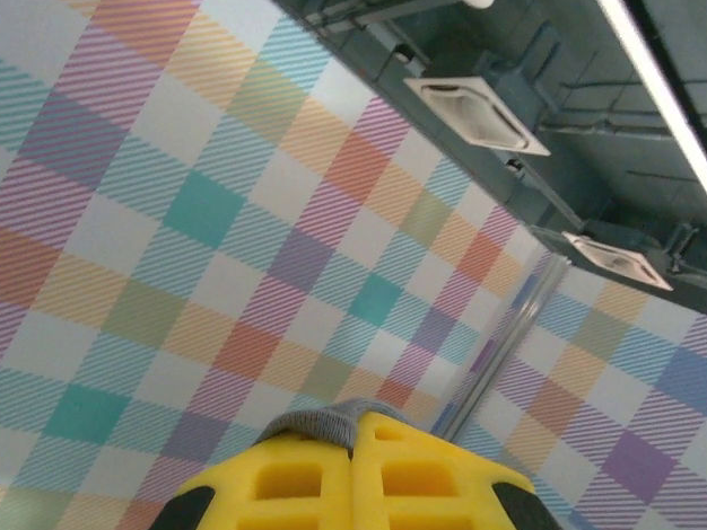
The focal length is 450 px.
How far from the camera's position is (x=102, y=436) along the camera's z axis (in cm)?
65.6

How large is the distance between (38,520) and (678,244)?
4579 mm

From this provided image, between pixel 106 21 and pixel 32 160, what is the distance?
0.182 meters

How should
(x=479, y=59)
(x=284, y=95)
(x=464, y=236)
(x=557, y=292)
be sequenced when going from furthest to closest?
(x=479, y=59), (x=557, y=292), (x=464, y=236), (x=284, y=95)

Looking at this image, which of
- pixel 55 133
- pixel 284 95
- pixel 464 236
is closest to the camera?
pixel 55 133

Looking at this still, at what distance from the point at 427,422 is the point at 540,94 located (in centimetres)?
289.6

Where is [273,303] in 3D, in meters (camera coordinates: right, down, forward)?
(-0.129, 0.063, 0.720)

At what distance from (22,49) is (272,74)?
282mm

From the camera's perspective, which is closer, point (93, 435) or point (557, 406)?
point (93, 435)

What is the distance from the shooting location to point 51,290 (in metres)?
0.561

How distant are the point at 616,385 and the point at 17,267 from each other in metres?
0.985

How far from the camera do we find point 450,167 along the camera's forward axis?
79.5 centimetres

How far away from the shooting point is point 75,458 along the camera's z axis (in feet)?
2.121

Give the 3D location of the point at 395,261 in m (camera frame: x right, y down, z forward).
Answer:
(0.077, -0.007, 0.808)

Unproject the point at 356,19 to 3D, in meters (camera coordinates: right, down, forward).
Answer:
(0.024, -2.101, 3.786)

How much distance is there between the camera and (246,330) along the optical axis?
0.713 m

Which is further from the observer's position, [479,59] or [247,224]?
[479,59]

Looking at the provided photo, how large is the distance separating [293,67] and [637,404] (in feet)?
2.680

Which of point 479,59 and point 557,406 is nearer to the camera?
point 557,406

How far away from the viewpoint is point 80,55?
1.635 ft

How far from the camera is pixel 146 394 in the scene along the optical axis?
0.667 metres

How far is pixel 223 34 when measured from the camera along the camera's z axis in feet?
1.830

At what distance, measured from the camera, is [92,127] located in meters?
0.525
